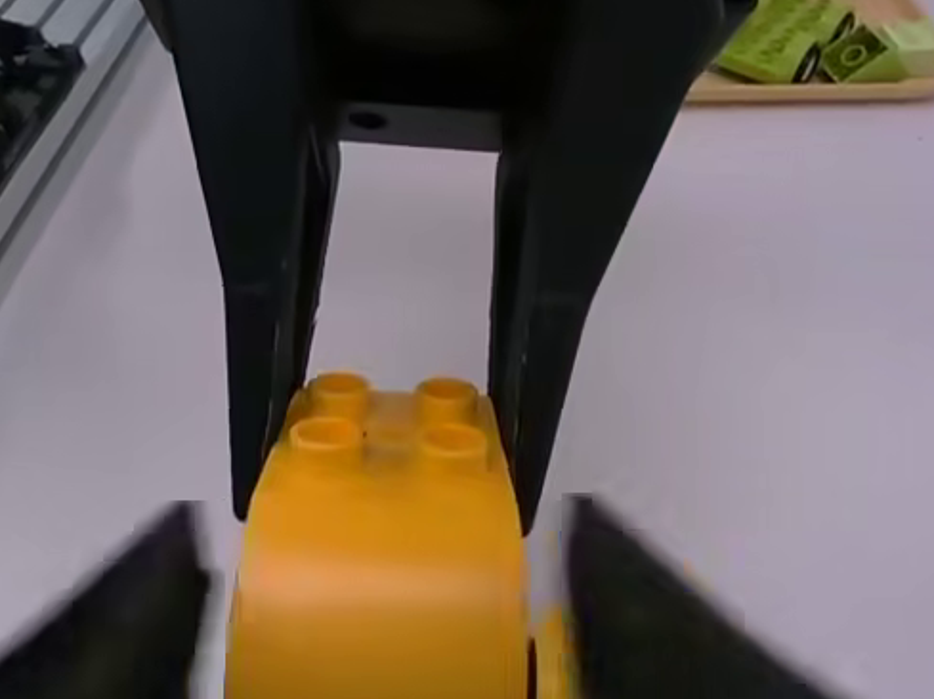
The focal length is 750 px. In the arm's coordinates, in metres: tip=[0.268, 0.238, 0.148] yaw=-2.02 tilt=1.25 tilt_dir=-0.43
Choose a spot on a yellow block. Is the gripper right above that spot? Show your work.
Yellow block: pixel (381, 604)
Spot straight below the gripper: (385, 539)
Error right in the image: about 0.000 m
Error up in the image: about -0.011 m
Image right, in the arm's axes = (cos(yaw), sin(yaw)) = (cos(-2.02), sin(-2.02)) = (-0.434, -0.901)
Image up, in the arm's axes = (-sin(yaw), cos(yaw)) = (0.901, -0.434)
Move = error right * image right + error up * image up = 0.000 * (-0.434, -0.901) + (-0.011) * (0.901, -0.434) = (-0.010, 0.005) m
New position = tip + move = (0.268, 0.238) + (-0.010, 0.005) = (0.258, 0.243) m
Distance to move = sqrt((-0.010)^2 + 0.005^2) = 0.011 m
Lined up (within 0.02 m)? 0.011 < 0.02, so yes
